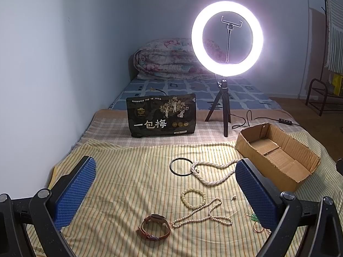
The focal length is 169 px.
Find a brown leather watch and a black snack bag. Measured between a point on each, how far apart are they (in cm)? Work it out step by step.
Brown leather watch: at (154, 227), depth: about 28.9 cm
Black snack bag: at (161, 116), depth: about 58.0 cm
Offset in the image plane: about 22.3 cm
Depth offset = 58.0 - 28.9 = 29.1 cm
Distance = sqrt(offset in the image plane^2 + depth offset^2) = sqrt(22.3^2 + 29.1^2) = 36.7 cm
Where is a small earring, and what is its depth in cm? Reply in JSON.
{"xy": [233, 197], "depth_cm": 34.1}
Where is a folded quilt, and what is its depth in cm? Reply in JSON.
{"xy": [166, 58], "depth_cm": 127.9}
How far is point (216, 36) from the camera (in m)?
1.627
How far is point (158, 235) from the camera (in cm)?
27.1
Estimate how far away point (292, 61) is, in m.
1.659
